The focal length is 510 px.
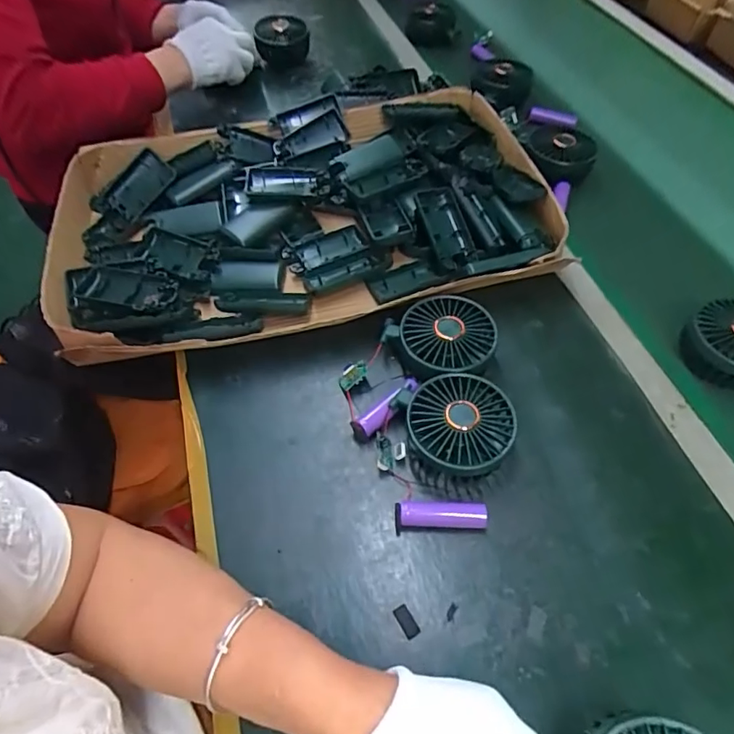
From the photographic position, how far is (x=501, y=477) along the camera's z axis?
0.424m

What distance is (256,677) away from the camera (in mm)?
291

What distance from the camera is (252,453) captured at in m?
0.445

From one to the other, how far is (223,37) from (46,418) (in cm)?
58.5

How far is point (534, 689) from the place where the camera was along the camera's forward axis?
33.7cm

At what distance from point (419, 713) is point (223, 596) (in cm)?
13.8

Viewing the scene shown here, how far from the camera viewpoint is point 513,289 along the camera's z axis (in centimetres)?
54.9

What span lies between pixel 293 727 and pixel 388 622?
10.0cm

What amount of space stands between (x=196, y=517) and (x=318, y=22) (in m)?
0.900

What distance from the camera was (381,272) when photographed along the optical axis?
0.548m

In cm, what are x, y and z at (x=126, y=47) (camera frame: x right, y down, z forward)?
(-35.6, -47.4, 75.8)

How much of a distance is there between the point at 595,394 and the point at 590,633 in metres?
0.199

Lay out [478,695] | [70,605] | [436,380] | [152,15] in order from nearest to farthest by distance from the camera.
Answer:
[478,695] < [70,605] < [436,380] < [152,15]

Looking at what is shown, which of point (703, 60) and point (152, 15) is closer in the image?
point (152, 15)

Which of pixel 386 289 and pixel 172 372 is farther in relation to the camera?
pixel 172 372

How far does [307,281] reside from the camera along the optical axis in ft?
1.796

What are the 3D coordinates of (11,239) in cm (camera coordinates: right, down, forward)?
(-105.0, -37.6, 151.0)

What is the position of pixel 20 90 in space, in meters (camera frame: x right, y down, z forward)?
(-0.409, -0.327, 0.605)

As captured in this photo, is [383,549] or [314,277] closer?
[383,549]

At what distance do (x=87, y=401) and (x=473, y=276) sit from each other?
47.8 cm

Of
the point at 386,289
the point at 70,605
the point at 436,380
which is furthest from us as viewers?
the point at 386,289

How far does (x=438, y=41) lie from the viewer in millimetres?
904

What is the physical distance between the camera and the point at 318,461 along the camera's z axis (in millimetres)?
430
